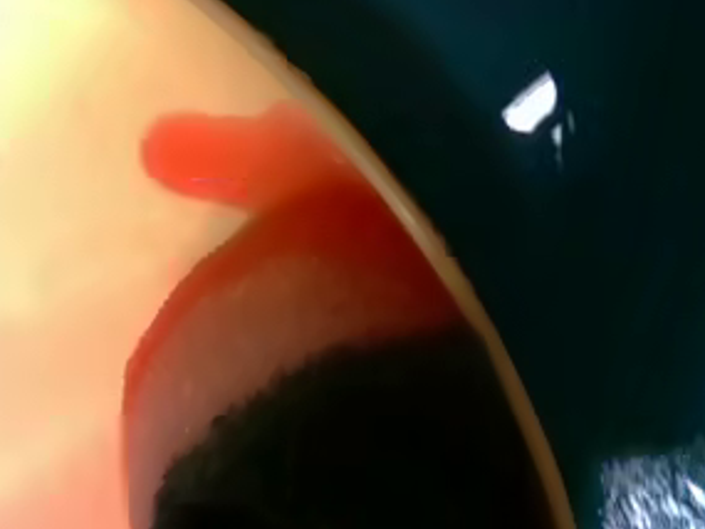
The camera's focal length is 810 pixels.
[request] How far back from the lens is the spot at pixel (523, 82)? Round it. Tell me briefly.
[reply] The camera sees the spot at pixel (523, 82) at a depth of 3 inches.
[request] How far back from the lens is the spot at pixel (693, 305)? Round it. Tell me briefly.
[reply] The camera sees the spot at pixel (693, 305) at a depth of 3 inches.
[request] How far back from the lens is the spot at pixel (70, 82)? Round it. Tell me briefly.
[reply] The camera sees the spot at pixel (70, 82) at a depth of 4 inches.
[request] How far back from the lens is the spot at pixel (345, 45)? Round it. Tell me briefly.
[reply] The camera sees the spot at pixel (345, 45) at a depth of 3 inches.
